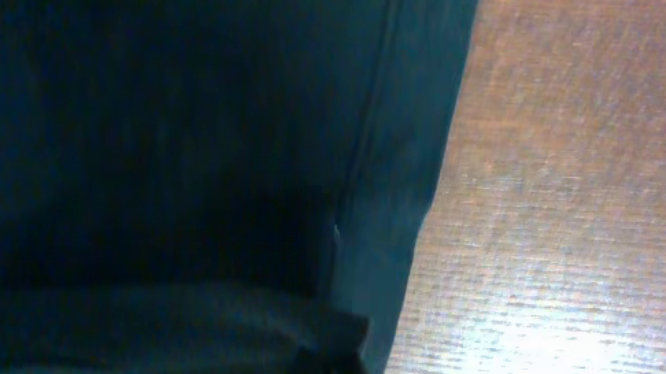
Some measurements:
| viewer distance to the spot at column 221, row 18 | 0.123 meters |
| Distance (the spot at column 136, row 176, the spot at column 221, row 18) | 0.051 meters |
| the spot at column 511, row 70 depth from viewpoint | 0.123 meters |
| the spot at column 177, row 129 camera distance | 0.126 meters |
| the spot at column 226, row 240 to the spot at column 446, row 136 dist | 0.069 meters |
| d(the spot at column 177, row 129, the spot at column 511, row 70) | 0.094 meters |
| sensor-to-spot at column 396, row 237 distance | 0.127 meters |
